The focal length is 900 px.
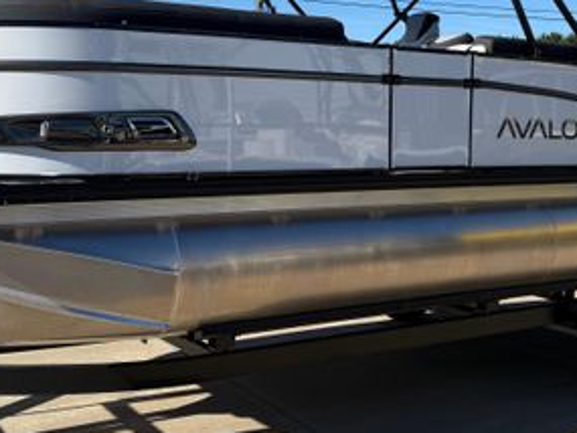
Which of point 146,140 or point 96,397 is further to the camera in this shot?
point 96,397

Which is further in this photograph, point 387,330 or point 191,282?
point 387,330

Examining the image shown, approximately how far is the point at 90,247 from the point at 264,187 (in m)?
0.77

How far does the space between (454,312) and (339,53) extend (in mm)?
1953

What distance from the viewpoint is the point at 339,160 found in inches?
161

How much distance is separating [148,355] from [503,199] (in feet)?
8.87

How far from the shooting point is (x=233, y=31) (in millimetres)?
3758

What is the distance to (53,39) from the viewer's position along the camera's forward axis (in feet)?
11.2

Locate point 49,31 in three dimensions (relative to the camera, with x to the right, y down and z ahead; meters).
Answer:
(-0.90, -0.70, 3.39)

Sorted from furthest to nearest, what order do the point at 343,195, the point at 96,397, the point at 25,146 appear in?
the point at 96,397
the point at 343,195
the point at 25,146

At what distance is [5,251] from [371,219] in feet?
5.45

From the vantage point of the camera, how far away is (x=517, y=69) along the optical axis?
15.4 ft

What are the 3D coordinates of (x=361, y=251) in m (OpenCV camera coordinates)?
(0.34, 0.16, 4.18)

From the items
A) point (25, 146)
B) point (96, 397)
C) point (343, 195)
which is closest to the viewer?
point (25, 146)

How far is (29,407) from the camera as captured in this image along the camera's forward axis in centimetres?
514

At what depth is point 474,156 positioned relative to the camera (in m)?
4.54

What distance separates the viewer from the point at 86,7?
136 inches

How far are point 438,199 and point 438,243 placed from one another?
0.22 metres

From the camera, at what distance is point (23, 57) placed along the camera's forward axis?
338 cm

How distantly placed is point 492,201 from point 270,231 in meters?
1.38

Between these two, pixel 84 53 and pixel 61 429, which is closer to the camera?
pixel 84 53

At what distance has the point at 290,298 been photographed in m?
4.04

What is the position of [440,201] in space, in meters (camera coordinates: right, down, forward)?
(0.76, -0.08, 4.47)
